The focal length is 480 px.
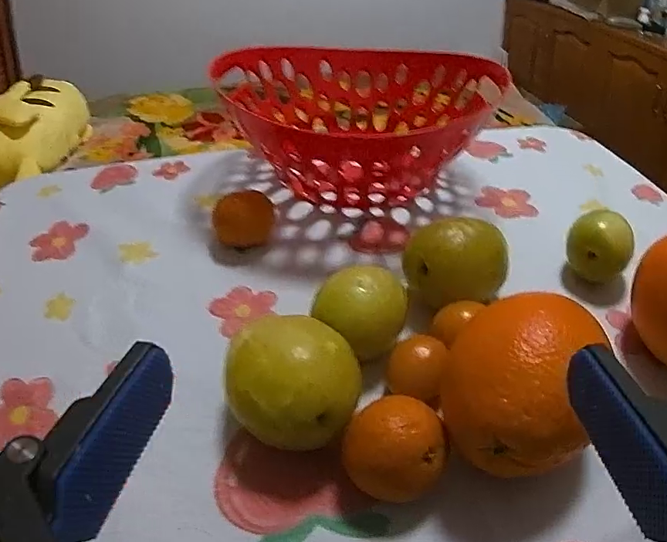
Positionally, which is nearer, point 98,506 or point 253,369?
point 98,506

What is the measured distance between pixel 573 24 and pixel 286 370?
200.3cm

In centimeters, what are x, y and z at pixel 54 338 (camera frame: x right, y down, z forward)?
(-17.7, 4.8, 26.2)

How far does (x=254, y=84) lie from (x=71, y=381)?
308 millimetres

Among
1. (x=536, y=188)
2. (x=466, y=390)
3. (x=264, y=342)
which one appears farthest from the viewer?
(x=536, y=188)

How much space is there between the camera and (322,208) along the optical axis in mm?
376

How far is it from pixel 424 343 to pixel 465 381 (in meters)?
0.054

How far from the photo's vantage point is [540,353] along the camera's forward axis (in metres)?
0.162

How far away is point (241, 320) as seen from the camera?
0.926 feet

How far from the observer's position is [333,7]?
1937mm

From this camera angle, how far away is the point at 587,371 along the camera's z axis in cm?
9.8

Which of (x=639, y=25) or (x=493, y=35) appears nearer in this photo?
(x=639, y=25)

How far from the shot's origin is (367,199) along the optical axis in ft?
1.158

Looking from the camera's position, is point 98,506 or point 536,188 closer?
point 98,506

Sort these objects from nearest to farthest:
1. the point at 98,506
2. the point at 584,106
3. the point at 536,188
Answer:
the point at 98,506
the point at 536,188
the point at 584,106

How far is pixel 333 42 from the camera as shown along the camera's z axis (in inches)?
80.86

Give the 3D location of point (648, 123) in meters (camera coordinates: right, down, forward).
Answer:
(1.099, -0.486, 1.334)

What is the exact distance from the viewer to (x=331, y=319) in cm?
23.4

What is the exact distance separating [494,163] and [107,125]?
108.4 cm

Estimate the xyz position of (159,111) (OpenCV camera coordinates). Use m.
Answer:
(-0.513, -0.445, 1.254)

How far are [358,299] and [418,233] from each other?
0.200 ft

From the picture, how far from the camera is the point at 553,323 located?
6.72 inches

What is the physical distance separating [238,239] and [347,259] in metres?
0.076
